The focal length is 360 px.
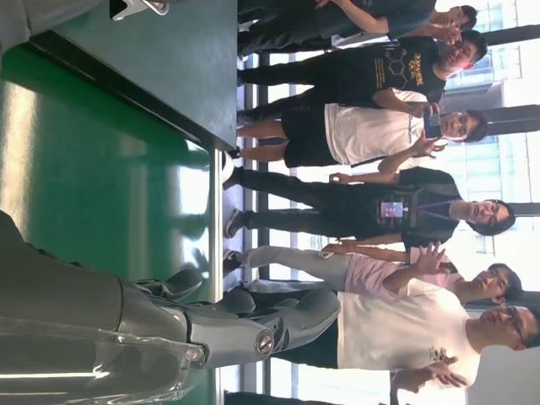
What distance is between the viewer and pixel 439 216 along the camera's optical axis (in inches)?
63.67

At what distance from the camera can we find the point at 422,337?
1302mm

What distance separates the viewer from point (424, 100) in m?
1.589

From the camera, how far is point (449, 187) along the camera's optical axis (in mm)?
1640

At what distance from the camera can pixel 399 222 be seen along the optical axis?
5.422ft

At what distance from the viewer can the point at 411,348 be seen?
51.30 inches

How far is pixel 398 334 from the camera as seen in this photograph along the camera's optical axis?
4.318ft

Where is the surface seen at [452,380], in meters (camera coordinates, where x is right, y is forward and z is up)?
(0.608, 1.255, -0.598)

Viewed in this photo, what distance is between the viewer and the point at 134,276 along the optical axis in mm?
469

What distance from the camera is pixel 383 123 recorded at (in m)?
1.588
